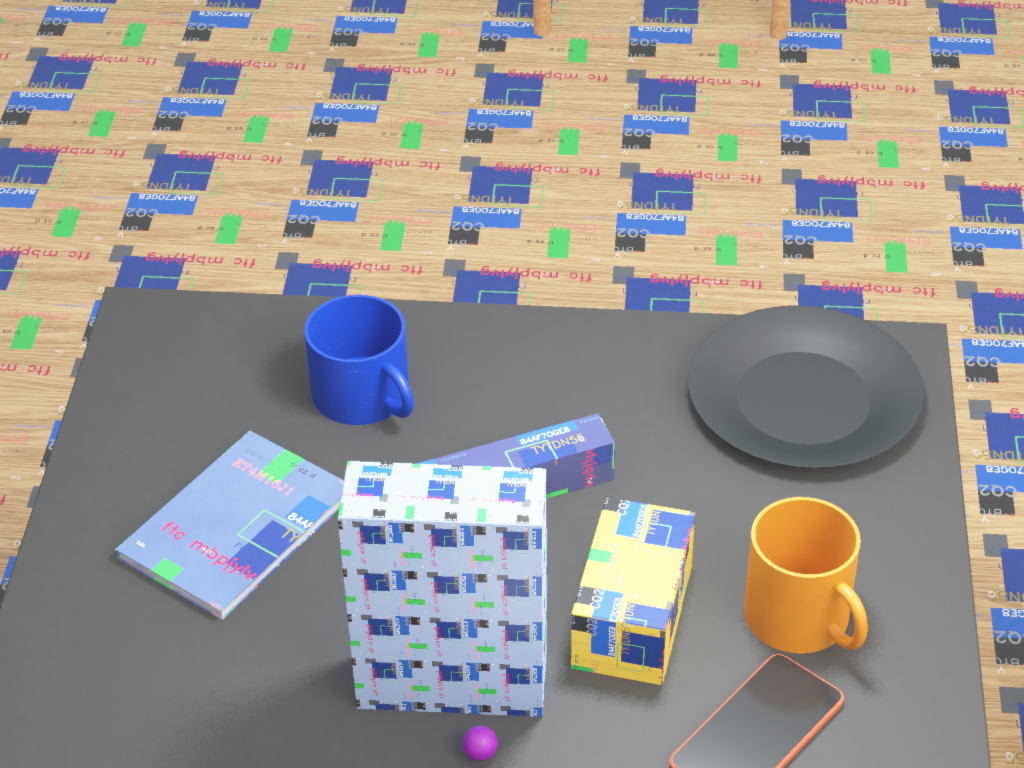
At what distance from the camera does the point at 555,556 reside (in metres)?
1.785

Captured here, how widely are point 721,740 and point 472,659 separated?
202 mm

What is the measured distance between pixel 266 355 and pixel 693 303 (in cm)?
110.6

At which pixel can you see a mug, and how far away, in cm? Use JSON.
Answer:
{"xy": [358, 379], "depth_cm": 186.3}

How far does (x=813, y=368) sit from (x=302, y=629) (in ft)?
1.760

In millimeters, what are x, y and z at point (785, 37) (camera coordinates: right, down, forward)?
(440, -557, 3423)

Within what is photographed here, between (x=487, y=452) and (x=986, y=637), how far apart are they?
0.955 metres

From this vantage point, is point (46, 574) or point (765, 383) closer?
point (46, 574)

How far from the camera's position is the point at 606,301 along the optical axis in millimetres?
2967

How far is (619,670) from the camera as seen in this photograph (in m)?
1.685

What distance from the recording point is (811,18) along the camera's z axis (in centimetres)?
346.3

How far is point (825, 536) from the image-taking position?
172.3cm

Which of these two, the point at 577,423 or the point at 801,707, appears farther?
the point at 577,423

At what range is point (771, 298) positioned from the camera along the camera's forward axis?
116.84 inches

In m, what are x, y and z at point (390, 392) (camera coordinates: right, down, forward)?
(-0.108, 0.008, 1.890)

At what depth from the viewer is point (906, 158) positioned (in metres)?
3.193

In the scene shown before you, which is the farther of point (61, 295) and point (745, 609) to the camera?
point (61, 295)

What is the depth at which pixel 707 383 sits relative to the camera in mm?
1913
